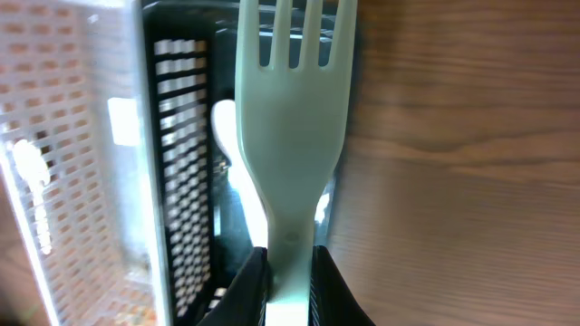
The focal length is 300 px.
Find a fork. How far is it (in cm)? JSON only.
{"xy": [286, 162], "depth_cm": 7.6}
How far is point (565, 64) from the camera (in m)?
0.210
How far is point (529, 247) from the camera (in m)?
0.266
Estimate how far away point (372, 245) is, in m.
0.293
